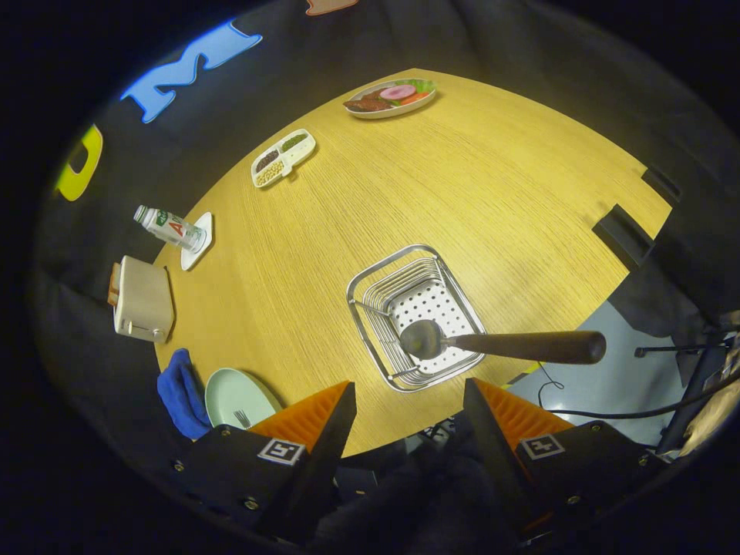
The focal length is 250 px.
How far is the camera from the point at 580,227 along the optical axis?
21.3cm

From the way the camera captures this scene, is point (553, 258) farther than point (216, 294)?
No

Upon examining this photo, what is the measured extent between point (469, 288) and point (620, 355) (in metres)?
1.074

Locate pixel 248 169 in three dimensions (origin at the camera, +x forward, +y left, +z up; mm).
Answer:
(564, 336, 327)

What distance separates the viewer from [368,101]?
1.402ft

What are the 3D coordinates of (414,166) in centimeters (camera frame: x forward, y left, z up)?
(33.7, -5.9, 18.9)

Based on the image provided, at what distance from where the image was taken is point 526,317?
0.703ft

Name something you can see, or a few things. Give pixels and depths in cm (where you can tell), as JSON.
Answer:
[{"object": "pale green plate", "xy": [234, 393], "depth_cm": 31.9}, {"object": "compartment dish", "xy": [283, 158], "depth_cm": 47.7}, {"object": "stand", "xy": [689, 401]}, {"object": "wire cutlery holder", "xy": [373, 297]}, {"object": "blue cloth", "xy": [180, 393]}, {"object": "bottle", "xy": [169, 227]}]

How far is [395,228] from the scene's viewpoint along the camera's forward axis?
12.22 inches

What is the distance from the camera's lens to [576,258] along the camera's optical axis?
0.677 feet

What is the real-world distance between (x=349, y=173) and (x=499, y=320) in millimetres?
338

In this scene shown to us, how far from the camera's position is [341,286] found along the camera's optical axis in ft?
1.024

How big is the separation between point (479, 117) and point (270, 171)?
0.427 m

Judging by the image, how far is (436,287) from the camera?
256 mm

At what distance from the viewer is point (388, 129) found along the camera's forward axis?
0.397 meters

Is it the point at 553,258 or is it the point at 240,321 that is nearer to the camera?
the point at 553,258

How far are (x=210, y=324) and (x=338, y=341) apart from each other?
0.294 m

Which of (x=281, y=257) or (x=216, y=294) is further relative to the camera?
(x=216, y=294)
